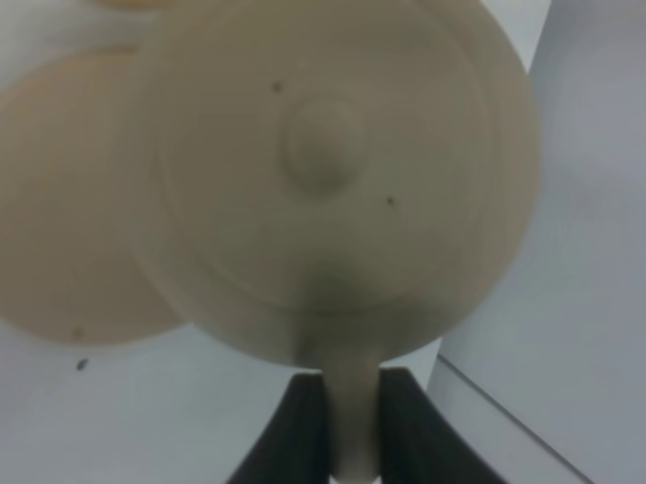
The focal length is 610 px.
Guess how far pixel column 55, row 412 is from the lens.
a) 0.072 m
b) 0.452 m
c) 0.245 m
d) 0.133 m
c) 0.245 m
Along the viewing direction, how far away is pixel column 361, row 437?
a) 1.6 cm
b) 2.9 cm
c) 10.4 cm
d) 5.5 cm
c) 10.4 cm
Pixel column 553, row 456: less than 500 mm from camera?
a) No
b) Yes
b) Yes
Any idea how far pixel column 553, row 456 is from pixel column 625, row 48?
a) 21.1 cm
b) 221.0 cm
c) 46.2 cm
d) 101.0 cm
a) 21.1 cm
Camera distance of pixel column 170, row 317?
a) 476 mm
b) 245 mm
b) 245 mm
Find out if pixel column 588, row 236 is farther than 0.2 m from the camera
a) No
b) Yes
b) Yes
